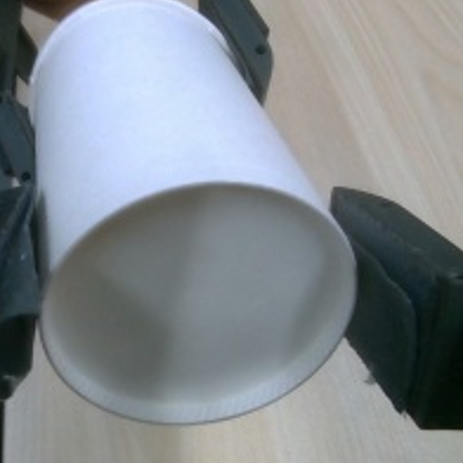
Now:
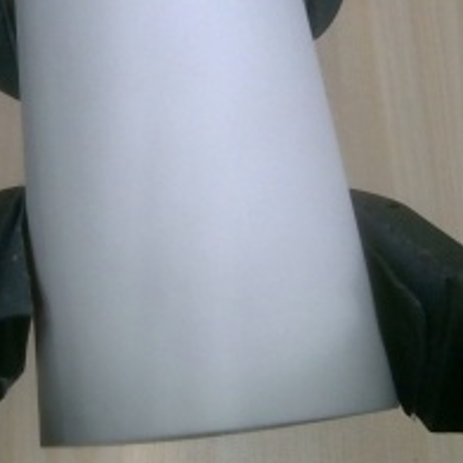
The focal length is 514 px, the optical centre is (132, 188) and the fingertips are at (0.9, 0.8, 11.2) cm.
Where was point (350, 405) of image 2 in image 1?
[231, 348]
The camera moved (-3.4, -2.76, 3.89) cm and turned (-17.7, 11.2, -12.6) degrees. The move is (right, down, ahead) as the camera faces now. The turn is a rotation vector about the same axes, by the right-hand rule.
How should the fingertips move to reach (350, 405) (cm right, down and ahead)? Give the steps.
In image 1: (231, 348)
Lens distortion: small
Without the rotation = (231, 348) rotated by (17.7, -11.2, 12.6) degrees = (109, 190)
Shift in x = 109 - 350 = -241 px
Pixels from centre = 109 - 132 = -23 px
Depth = (focal length * move right - pixels from centre * move ahead) / shift = (514 * (-3.4) - (-23) * 3.89) / (-241) = (-1747.6 - (-89.47)) / (-241) = -1658.13 / (-241) = 6.9 cm
Right of the camera = (x - centre x) * depth / focal length = (350 - 132) * 6.9 / 514 = 2.9 cm
Down from the camera = (y - centre y) * depth / focal length = (405 - 188) * 6.9 / 514 = 2.9 cm
Offset = (right, down, depth) - fingertips = (2.9, 2.9, 6.9) - (0.9, 0.8, 11.2) = (2.0, 2.1, -4.3) cm
Between the fingers? maybe
